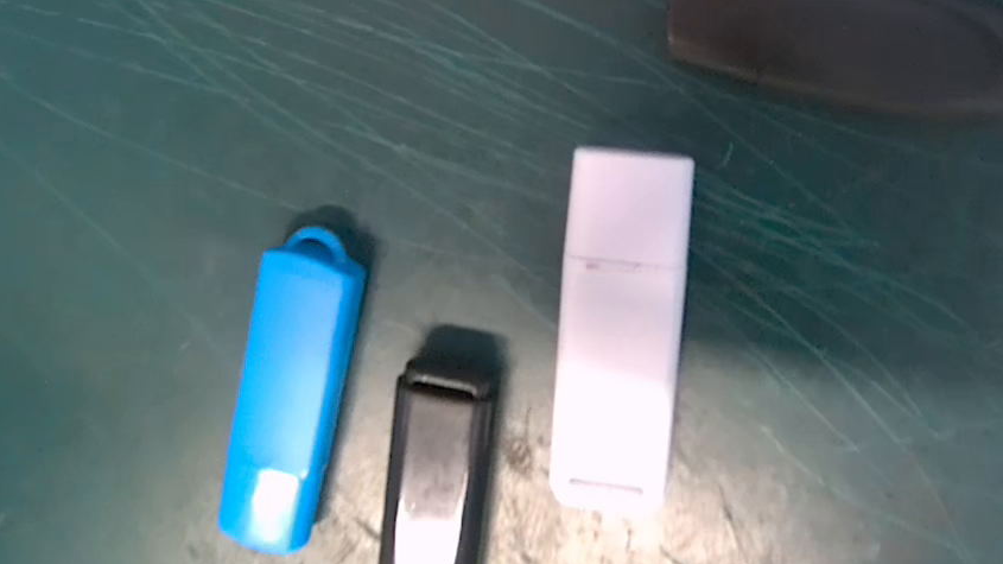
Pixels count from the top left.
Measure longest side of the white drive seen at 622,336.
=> approximately 57 mm
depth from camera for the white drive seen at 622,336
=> approximately 134 mm
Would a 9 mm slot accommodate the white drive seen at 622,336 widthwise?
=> no
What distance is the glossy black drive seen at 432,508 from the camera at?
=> approximately 138 mm
